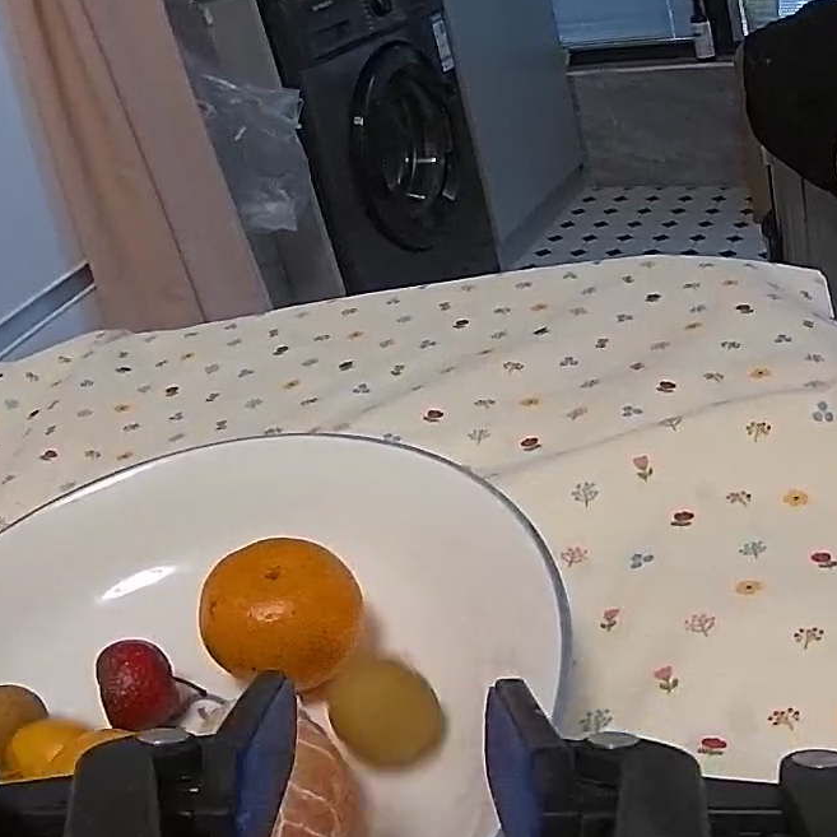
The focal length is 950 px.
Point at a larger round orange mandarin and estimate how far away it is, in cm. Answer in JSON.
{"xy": [278, 603], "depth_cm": 23.2}
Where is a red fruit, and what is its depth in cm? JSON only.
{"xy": [136, 677], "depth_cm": 23.7}
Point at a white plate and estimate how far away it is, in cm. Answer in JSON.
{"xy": [461, 585], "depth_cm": 23.9}
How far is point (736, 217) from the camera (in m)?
2.265
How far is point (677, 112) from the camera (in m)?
2.421
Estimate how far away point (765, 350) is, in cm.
34.4
